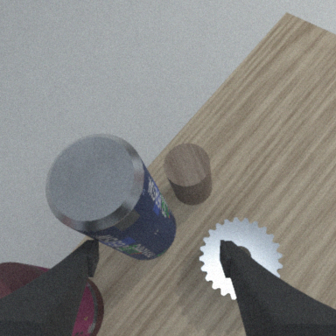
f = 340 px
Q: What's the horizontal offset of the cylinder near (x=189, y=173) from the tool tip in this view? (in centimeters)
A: 2.2 cm right.
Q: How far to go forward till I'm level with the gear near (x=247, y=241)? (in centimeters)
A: Approximately 6.2 cm.
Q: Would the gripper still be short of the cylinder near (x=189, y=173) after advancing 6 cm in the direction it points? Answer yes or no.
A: Yes.
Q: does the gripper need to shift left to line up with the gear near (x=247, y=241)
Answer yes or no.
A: No.
